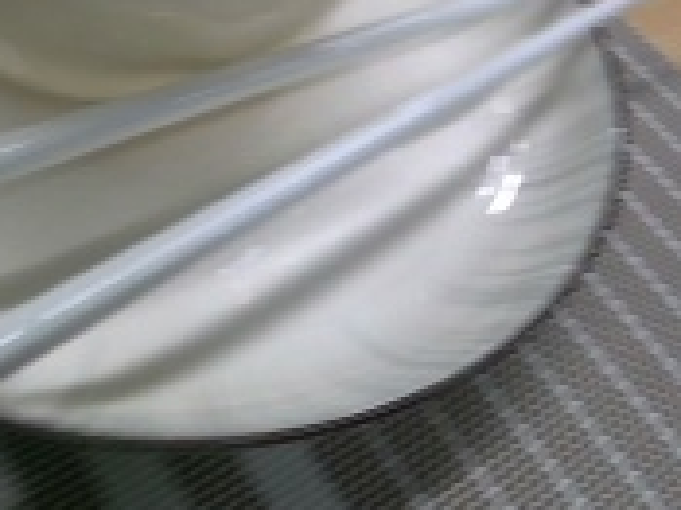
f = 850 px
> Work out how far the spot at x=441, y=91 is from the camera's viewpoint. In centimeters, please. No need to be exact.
around 20 centimeters
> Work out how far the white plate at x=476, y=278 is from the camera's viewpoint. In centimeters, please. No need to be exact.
around 16 centimeters
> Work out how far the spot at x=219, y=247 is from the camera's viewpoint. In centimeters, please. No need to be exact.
around 16 centimeters
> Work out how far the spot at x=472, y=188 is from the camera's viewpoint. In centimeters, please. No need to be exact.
around 18 centimeters
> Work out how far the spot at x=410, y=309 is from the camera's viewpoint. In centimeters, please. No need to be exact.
around 16 centimeters
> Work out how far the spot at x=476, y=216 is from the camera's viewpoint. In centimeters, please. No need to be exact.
around 18 centimeters
